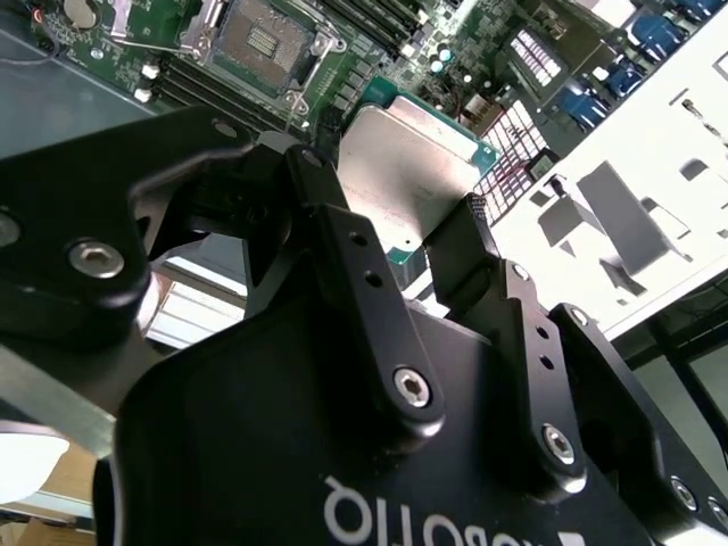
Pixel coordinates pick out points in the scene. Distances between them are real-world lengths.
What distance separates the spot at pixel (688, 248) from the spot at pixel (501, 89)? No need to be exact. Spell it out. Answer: Thirty centimetres
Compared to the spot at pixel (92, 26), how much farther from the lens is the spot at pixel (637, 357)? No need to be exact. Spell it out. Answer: One hundred thirty-eight centimetres
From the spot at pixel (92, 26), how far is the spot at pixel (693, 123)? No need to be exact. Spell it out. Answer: Forty-six centimetres
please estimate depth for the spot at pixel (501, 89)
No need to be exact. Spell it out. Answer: Thirty-two centimetres
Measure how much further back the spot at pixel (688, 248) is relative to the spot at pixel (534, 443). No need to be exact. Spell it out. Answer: Thirty-nine centimetres
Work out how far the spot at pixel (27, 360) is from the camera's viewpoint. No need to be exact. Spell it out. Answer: Six centimetres
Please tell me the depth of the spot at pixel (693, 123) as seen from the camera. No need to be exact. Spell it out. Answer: Thirty-six centimetres
